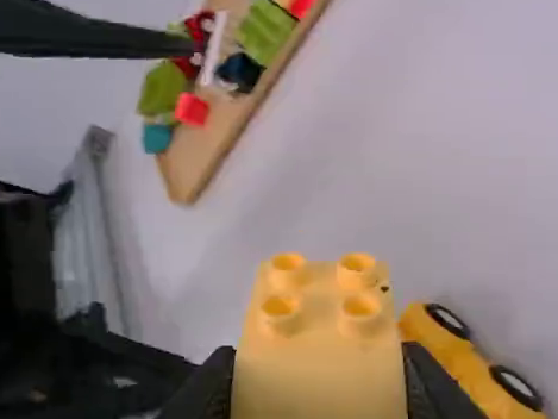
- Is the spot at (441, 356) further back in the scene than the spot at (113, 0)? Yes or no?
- no
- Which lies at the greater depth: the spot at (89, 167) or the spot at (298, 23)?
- the spot at (89, 167)
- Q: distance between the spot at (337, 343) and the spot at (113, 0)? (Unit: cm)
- roughly 79.8 cm
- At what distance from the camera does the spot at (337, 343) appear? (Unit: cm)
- roughly 8.7 cm
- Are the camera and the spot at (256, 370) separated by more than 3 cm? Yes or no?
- yes
